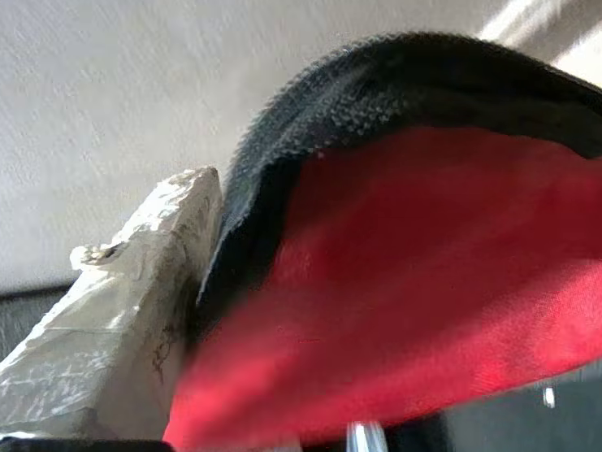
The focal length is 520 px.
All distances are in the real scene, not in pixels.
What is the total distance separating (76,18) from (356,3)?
14.7 cm

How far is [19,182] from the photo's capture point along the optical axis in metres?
0.42

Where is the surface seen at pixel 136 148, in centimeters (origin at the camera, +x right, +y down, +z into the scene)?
(-12.2, -5.9, 41.4)

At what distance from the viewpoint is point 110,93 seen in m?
0.34

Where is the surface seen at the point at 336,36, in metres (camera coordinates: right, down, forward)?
(0.023, -0.120, 0.330)

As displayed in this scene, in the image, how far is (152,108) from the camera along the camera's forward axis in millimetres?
366

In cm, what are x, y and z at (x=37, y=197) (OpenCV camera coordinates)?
(-20.9, -2.4, 45.5)

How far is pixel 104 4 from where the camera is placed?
0.27m

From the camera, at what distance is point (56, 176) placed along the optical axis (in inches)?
16.90

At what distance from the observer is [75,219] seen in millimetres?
518

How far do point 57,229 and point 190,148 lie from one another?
181 mm

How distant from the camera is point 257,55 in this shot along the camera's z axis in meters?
0.34

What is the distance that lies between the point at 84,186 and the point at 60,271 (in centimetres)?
24.6

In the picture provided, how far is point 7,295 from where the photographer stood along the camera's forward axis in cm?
68.8

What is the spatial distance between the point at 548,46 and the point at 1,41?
1.131 feet

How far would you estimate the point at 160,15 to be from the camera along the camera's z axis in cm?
28.3

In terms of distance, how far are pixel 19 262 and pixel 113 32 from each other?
39.0 centimetres

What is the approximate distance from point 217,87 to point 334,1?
3.99 inches
